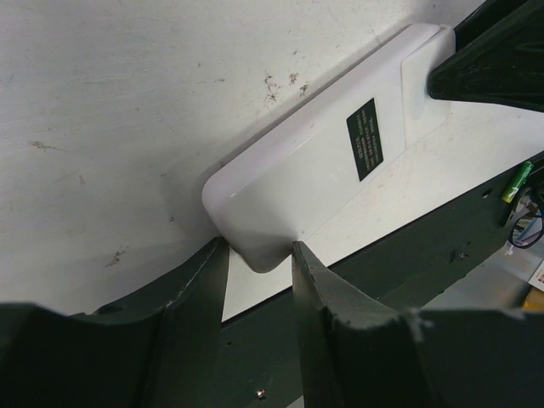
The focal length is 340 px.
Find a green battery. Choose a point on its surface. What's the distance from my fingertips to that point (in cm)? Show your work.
Where the fingertips would meet: at (259, 246), depth ≈ 14.9 cm
Green battery: at (516, 183), depth ≈ 33.3 cm
Forward = object depth - fingertip depth = 33.3 - 14.9 = 18.4 cm
Right of the fingertips ≈ 25.3 cm
Down from the fingertips ≈ -4.2 cm
Distance = √(forward² + right² + down²) = √(18.4² + 25.3² + (-4.2)²) = 31.6 cm
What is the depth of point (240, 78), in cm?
12.0
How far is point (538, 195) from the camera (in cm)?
37.3
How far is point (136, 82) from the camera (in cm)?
10.1
